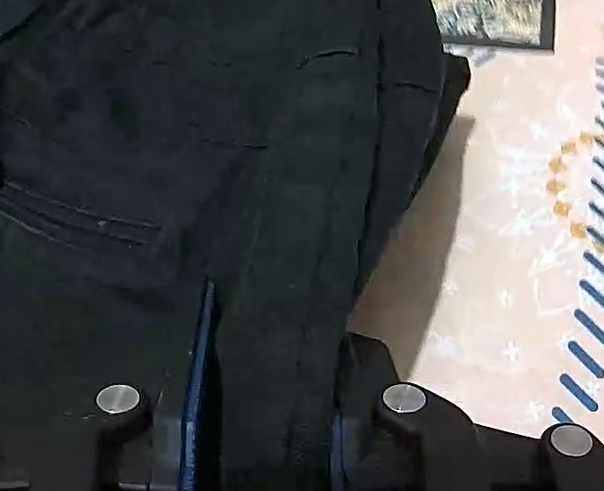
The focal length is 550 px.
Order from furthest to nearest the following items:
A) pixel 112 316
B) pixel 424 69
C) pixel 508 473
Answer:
pixel 112 316, pixel 424 69, pixel 508 473

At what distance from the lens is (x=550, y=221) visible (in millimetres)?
168

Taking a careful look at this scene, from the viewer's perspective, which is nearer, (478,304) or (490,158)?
(478,304)

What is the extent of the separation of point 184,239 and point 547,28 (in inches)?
7.48

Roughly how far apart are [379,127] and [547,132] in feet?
0.330

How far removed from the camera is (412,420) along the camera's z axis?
0.255 ft

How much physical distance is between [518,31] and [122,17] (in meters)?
0.175

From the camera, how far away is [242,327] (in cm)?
9.9

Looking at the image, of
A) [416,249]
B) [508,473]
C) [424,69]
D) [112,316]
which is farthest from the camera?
[416,249]

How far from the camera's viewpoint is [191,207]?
0.160 metres

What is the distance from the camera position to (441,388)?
0.146 m

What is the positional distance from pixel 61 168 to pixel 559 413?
6.58 inches

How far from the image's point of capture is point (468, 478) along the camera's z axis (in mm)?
66

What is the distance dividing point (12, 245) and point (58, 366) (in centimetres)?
4.2

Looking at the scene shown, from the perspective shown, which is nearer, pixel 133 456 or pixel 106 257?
pixel 133 456

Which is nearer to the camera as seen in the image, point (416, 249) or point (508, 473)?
point (508, 473)

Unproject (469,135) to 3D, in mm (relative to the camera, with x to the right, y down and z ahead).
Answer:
(63, -40, 198)

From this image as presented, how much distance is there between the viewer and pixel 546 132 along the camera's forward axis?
0.189 metres

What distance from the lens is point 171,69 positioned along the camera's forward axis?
6.87 inches

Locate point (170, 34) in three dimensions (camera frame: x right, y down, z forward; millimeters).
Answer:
(-45, -73, 177)

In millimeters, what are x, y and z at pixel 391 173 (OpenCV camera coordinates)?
(20, -16, 120)

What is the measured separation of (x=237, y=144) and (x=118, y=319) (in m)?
0.064

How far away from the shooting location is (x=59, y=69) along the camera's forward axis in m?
0.167
